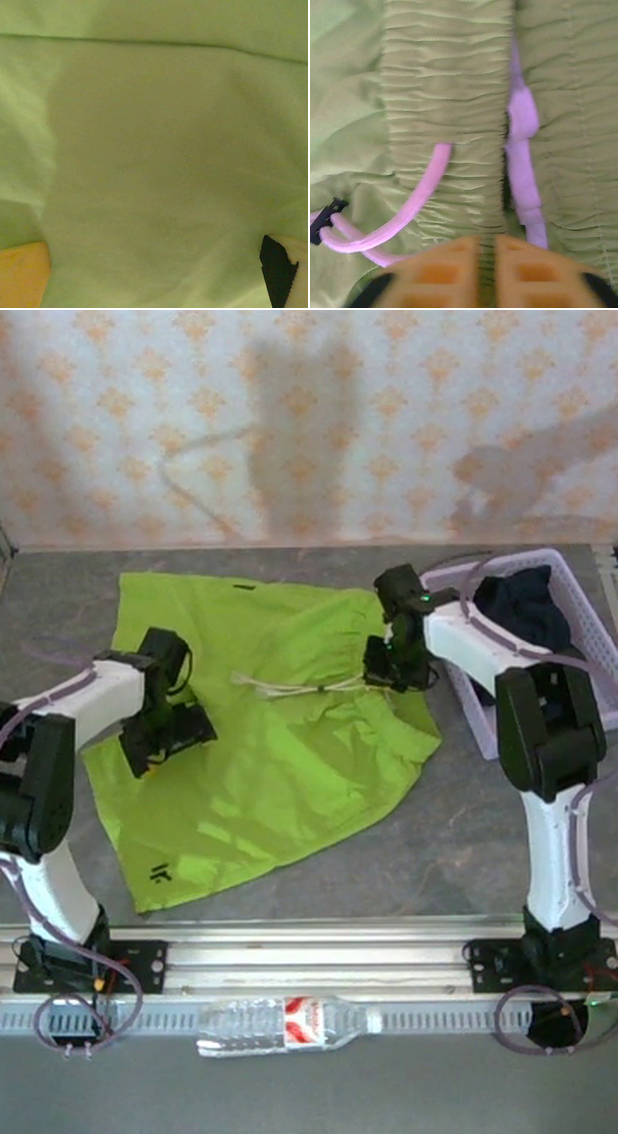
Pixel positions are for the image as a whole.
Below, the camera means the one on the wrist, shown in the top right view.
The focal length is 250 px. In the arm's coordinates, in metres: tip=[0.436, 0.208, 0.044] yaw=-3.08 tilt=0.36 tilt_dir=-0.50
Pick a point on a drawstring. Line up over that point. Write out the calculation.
Drawstring: pixel (423, 193)
Going straight down, the gripper lands at: (500, 223)
Offset right in the image ~ -0.022 m
Offset up in the image ~ 0.021 m
Image right, in the arm's axes = (cos(yaw), sin(yaw)) = (cos(-3.08), sin(-3.08)) = (-0.998, -0.062)
Image up, in the arm's axes = (-sin(yaw), cos(yaw)) = (0.062, -0.998)
Move = offset right * image right + offset up * image up = -0.022 * (-0.998, -0.062) + 0.021 * (0.062, -0.998) = (0.023, -0.020) m
Target = tip + move = (0.436, 0.208) + (0.023, -0.020) = (0.459, 0.188) m
Length of the move = sqrt(0.023**2 + (-0.020)**2) = 0.030 m
Already lined up (within 0.02 m)? 0.030 >= 0.02, so no
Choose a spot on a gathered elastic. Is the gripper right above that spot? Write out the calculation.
Gathered elastic: pixel (440, 64)
Going straight down, the gripper lands at: (500, 223)
Offset right in the image ~ -0.019 m
Offset up in the image ~ 0.065 m
Image right, in the arm's axes = (cos(yaw), sin(yaw)) = (cos(-3.08), sin(-3.08)) = (-0.998, -0.062)
Image up, in the arm's axes = (-sin(yaw), cos(yaw)) = (0.062, -0.998)
Move = offset right * image right + offset up * image up = -0.019 * (-0.998, -0.062) + 0.065 * (0.062, -0.998) = (0.023, -0.064) m
Target = tip + move = (0.436, 0.208) + (0.023, -0.064) = (0.459, 0.144) m
Length of the move = sqrt(0.023**2 + (-0.064)**2) = 0.068 m
Lined up (within 0.02 m)? 0.068 >= 0.02, so no
